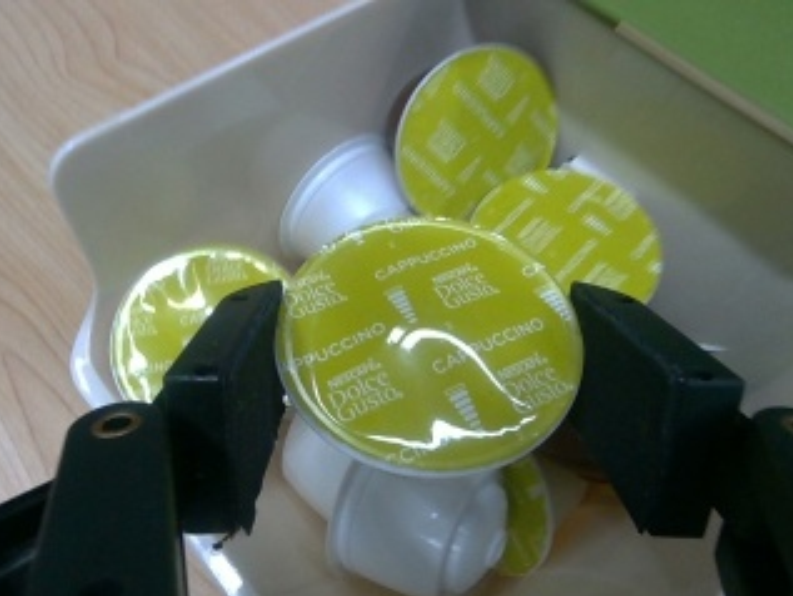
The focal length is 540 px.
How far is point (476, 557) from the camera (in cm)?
12.9
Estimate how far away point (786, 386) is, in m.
0.119
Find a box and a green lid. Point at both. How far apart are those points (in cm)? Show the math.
Box: at (176, 179), depth ≈ 13.4 cm
Green lid: at (431, 346), depth ≈ 8.3 cm
Offset across the image ≈ 6.8 cm
Depth offset = 13.4 − 8.3 = 5.1 cm
Total distance = √(offset across the image² + depth offset²) = √(6.8² + 5.1²) = 8.5 cm
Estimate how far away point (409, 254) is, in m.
0.094
